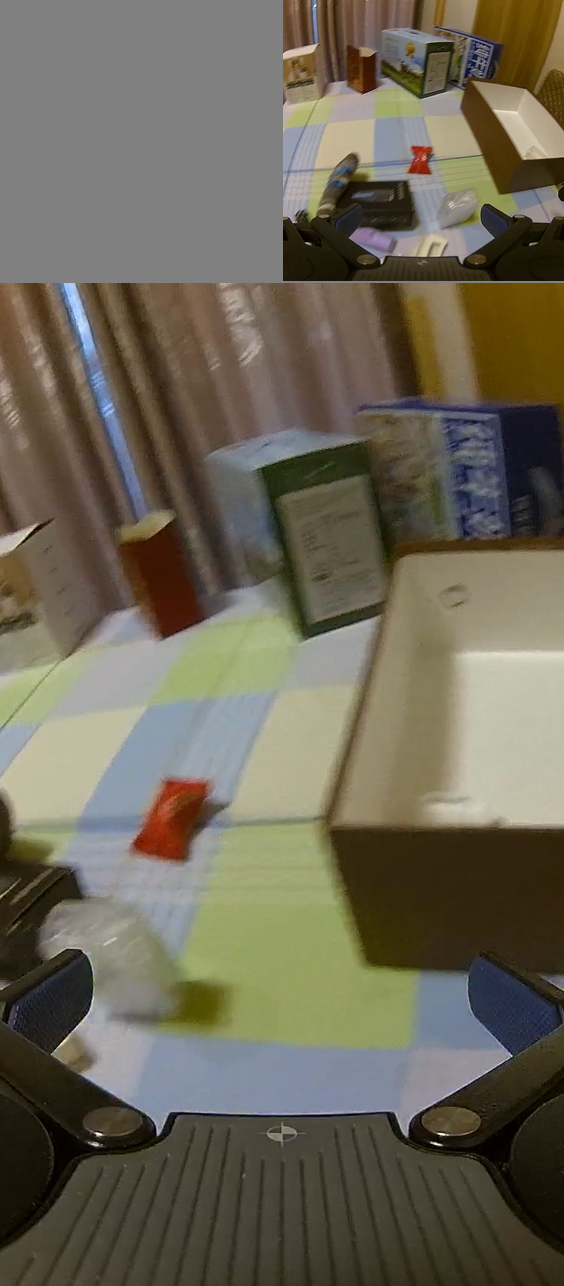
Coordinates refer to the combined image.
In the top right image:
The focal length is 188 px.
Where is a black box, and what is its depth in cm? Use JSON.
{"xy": [379, 202], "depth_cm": 29.0}
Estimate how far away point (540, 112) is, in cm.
51.2
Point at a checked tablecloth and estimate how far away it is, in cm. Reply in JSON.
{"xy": [346, 135], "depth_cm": 46.4}
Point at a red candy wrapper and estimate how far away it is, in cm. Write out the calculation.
Location: (419, 160)
Opposite edges: (419, 174), (421, 146)
Apparent span = √((421 - 419)² + (174 - 146)²) = 28 px
Actual span ≈ 6.4 cm
Depth = focal length · actual span / apparent span = 188 · 6.4 / 28 = 43.0 cm
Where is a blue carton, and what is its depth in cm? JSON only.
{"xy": [479, 62], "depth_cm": 58.1}
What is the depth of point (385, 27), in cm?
116.0
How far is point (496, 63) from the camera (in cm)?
57.9
